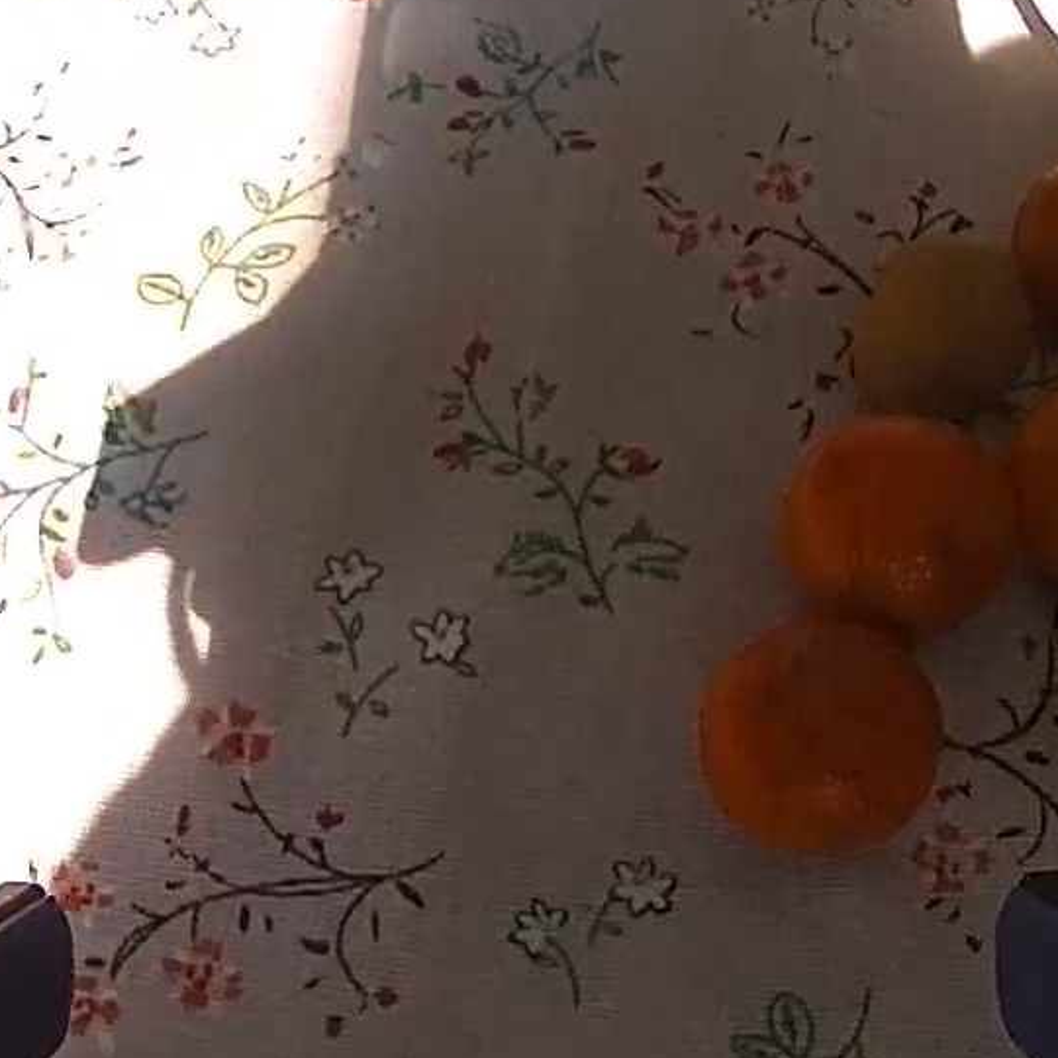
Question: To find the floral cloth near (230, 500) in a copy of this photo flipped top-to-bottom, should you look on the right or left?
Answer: left

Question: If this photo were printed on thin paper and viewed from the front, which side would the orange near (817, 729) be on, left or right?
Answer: right

